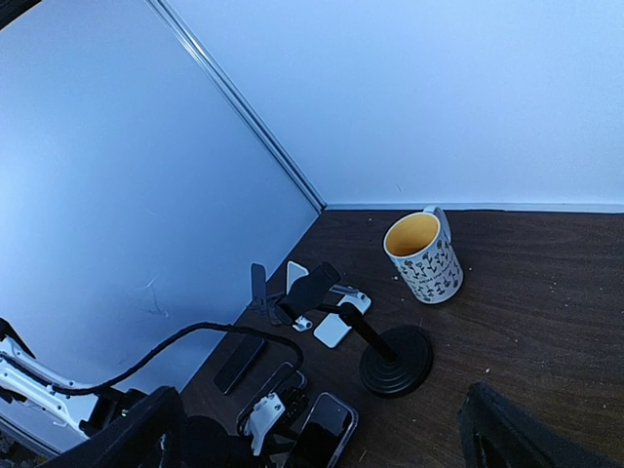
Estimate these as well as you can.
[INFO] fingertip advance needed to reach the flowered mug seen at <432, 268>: 31.4 centimetres
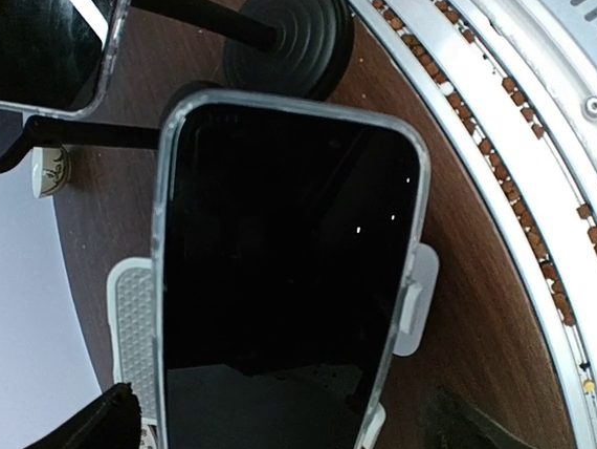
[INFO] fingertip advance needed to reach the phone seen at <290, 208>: 2.4 centimetres
